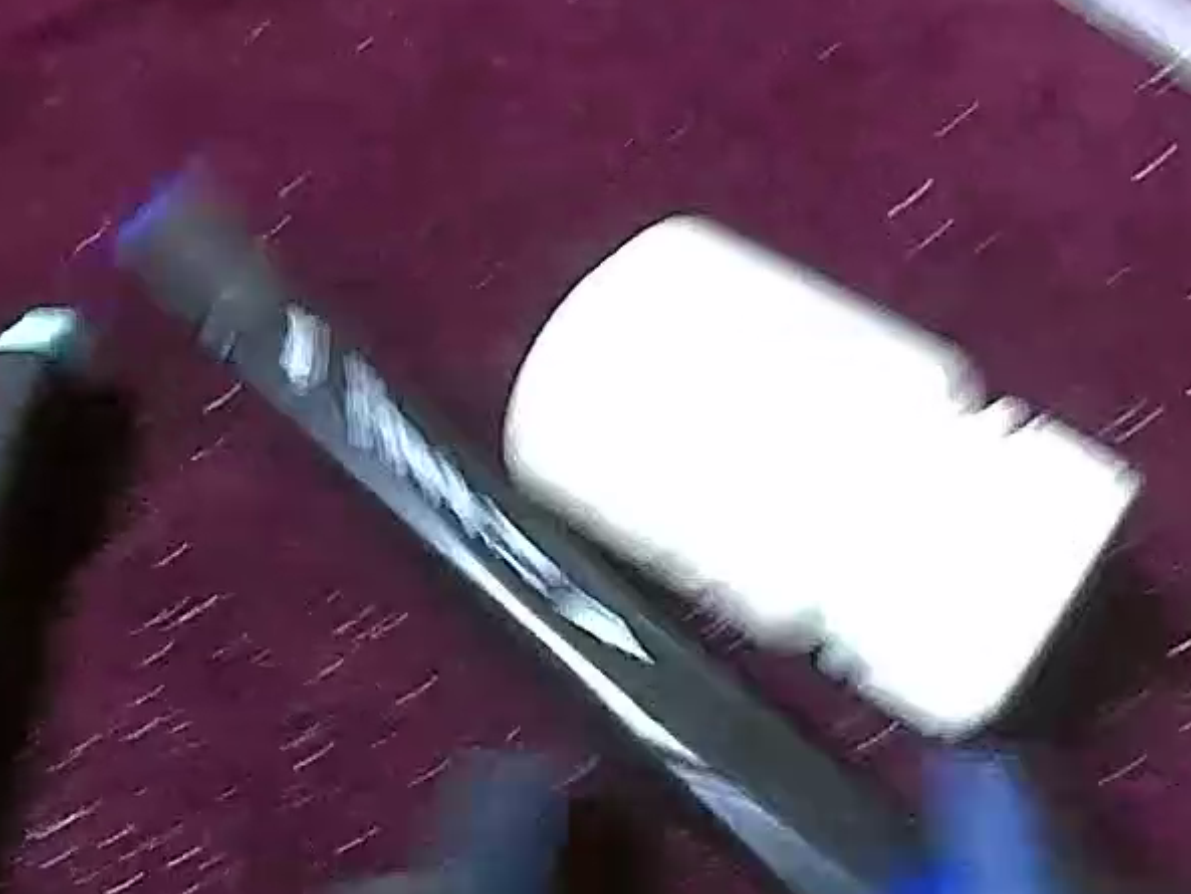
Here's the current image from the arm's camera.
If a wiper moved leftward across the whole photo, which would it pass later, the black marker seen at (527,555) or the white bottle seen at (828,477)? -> the black marker
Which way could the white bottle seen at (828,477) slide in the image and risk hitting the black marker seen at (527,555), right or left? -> left
